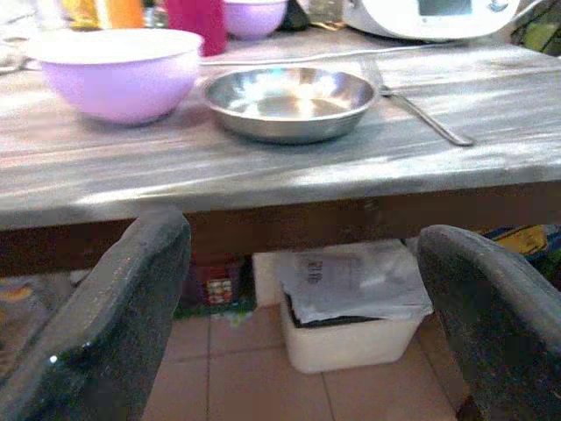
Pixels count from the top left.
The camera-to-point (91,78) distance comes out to 27 centimetres.
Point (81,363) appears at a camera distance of 5 centimetres.
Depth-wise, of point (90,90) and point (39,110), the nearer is point (90,90).
